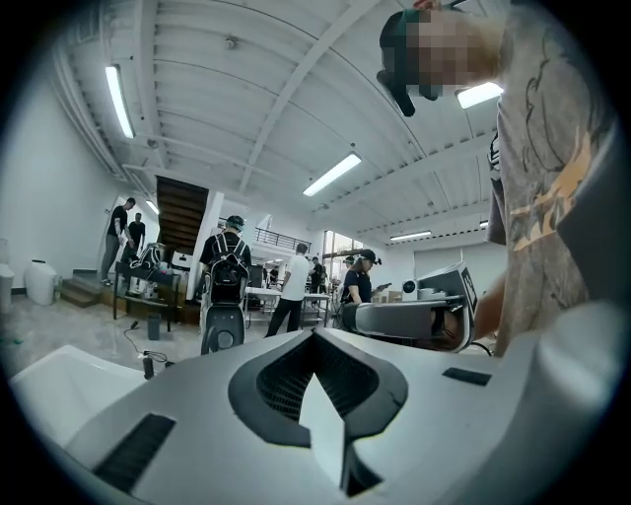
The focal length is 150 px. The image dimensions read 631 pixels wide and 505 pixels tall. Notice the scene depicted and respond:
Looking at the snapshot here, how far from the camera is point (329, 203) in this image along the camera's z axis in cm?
330.1

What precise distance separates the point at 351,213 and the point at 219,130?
10.542ft

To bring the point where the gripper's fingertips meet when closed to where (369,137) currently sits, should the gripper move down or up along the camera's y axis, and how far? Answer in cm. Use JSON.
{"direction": "up", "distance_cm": 152.0}

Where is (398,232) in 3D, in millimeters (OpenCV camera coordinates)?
(2476, -614, 4068)

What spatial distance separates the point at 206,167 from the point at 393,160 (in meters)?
3.24

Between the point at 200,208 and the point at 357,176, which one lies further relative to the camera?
the point at 200,208

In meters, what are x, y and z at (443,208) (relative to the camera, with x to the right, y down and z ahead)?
(2.897, -1.008, 2.693)

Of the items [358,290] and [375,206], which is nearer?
[358,290]

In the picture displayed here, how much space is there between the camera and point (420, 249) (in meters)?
4.60

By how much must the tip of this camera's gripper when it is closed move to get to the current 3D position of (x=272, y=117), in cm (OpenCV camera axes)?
(-46.7, -149.8, 112.0)

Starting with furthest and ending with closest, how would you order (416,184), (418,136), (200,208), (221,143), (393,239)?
(393,239)
(200,208)
(416,184)
(221,143)
(418,136)

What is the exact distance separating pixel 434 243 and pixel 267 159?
212.22 inches

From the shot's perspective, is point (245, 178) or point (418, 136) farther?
point (245, 178)

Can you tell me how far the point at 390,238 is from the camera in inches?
167.71

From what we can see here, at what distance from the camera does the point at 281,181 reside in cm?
255.7

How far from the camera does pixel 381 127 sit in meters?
1.37

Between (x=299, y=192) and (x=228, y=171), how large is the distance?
148.6 cm

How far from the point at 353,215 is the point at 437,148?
8.114 ft

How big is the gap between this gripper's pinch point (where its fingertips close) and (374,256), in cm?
160.3

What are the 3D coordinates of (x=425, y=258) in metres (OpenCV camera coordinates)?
(3.897, 0.216, 4.577)

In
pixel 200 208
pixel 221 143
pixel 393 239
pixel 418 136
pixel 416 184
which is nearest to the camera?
pixel 418 136

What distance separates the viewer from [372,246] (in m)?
4.96

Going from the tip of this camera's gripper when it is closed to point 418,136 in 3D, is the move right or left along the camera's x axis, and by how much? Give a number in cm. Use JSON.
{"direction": "right", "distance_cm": 127.5}

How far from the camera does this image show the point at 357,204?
10.547 ft

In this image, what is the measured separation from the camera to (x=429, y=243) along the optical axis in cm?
438.7

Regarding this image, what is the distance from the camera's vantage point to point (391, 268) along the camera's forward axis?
5.27m

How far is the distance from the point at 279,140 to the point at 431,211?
347.6 centimetres
